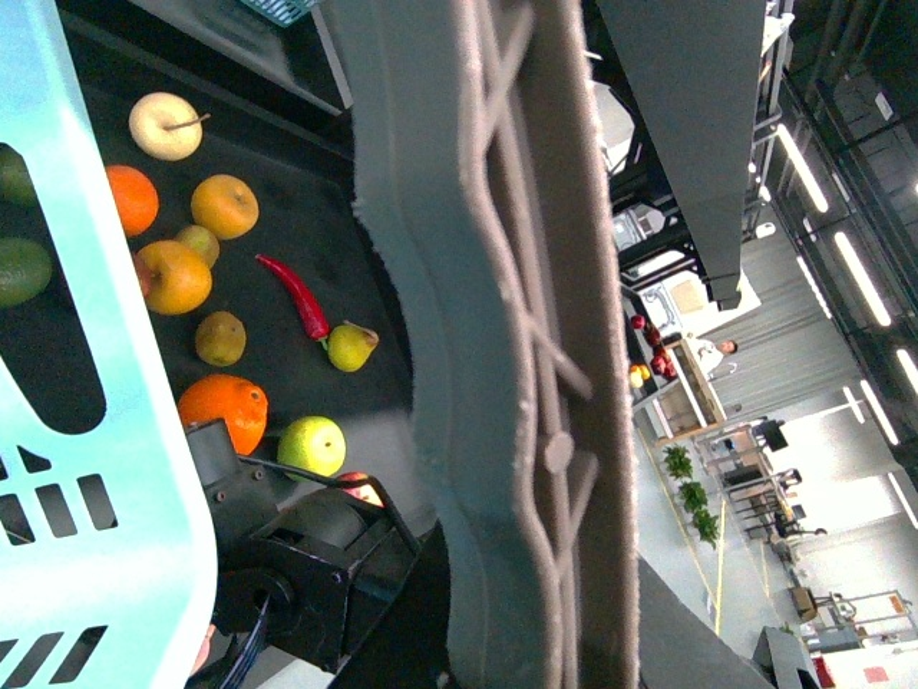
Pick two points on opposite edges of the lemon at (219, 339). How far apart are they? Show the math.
Actual size ≈ 5.4 cm
Edges: (195, 339), (245, 339)
Apparent size = 245 − 195 = 50 px
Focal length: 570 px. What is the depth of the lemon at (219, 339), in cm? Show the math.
Depth = focal length × actual size / apparent size = 570 × 5.4 / 50 = 61.6 cm
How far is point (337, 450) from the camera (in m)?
0.71
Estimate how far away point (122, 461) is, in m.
0.22
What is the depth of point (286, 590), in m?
0.26
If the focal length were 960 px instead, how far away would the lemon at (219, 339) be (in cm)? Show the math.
Depth = focal length × actual size / apparent size = 960 × 5.4 / 50 = 103.7 cm
